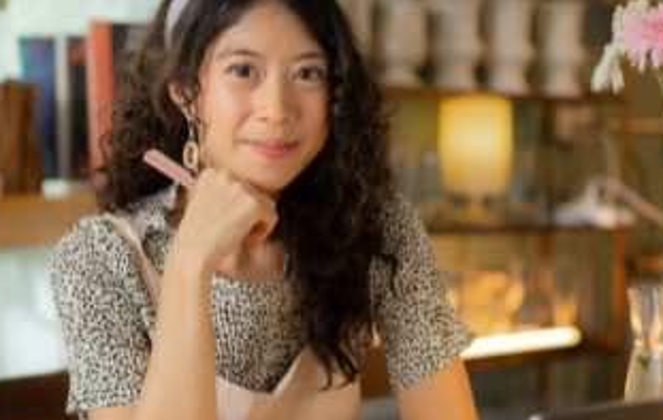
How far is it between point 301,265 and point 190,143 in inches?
7.7

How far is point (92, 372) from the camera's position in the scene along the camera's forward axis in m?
1.25

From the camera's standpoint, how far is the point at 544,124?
3635 mm

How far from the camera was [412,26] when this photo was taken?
3047mm

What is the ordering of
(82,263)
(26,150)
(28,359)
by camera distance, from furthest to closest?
(28,359), (26,150), (82,263)

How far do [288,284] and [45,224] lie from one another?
99 centimetres

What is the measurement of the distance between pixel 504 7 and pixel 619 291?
91cm

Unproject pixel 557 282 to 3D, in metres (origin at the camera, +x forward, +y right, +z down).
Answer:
(3.31, 0.64, 0.20)

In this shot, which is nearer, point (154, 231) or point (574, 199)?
point (154, 231)

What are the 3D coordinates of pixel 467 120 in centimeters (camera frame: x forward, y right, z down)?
(321, 37, -24)

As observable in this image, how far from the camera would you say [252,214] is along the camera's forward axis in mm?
1213

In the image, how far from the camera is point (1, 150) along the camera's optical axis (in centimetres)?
215

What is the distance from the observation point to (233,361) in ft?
4.55

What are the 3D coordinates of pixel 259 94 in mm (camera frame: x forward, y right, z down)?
(1317, -79, -127)

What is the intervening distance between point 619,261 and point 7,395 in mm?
2420

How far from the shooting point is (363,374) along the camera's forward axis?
1588 millimetres

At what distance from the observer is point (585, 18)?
355cm

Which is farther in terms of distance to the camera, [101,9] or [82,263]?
[101,9]

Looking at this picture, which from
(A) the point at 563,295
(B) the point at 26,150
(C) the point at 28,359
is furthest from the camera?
(A) the point at 563,295

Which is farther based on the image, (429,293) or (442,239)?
(442,239)

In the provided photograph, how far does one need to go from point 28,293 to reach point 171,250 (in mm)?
1547

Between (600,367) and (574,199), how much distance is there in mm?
563

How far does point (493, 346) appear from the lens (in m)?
3.05
